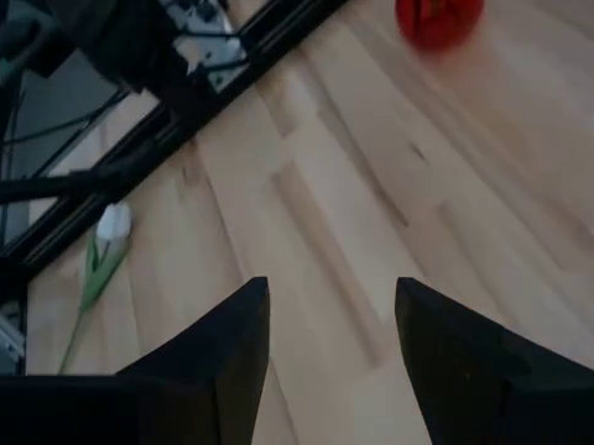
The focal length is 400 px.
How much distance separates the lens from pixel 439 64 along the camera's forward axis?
33.1cm

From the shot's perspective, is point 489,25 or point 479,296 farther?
point 489,25

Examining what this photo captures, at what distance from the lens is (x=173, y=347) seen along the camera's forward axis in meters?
0.066

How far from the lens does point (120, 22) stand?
364 millimetres

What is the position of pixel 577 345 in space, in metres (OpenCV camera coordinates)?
(0.154, 0.068, 0.219)

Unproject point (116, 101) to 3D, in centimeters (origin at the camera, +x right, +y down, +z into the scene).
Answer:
(-27.1, -18.2, 60.7)

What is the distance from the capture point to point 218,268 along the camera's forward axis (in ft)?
1.255

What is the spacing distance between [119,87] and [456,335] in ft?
1.384

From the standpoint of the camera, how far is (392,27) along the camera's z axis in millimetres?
373

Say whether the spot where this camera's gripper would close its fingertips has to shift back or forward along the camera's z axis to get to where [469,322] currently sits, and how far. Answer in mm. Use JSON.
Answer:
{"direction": "back", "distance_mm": 31}

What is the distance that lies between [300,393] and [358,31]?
334 millimetres

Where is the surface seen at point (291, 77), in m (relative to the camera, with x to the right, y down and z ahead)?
(-0.006, -0.152, 0.424)

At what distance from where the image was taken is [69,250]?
0.537 metres

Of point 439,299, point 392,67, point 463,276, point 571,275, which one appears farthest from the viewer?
point 392,67

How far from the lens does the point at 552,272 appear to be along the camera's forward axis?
0.780ft

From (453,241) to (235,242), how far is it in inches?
7.75

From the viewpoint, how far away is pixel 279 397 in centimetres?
30.3

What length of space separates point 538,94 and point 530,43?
4.6 cm

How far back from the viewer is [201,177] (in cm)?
44.4

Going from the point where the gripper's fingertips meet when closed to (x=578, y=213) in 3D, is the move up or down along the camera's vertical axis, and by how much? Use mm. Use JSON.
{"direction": "up", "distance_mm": 25}

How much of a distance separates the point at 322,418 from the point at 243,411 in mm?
229

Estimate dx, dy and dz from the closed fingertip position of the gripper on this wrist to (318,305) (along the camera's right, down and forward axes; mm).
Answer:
(6, 46, 203)

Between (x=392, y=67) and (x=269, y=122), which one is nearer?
(x=392, y=67)

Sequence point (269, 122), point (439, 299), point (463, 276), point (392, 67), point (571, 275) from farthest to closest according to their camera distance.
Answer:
point (269, 122) → point (392, 67) → point (463, 276) → point (571, 275) → point (439, 299)

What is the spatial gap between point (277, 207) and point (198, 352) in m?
0.307

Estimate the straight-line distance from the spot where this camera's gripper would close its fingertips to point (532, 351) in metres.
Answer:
0.052

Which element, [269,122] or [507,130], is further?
[269,122]
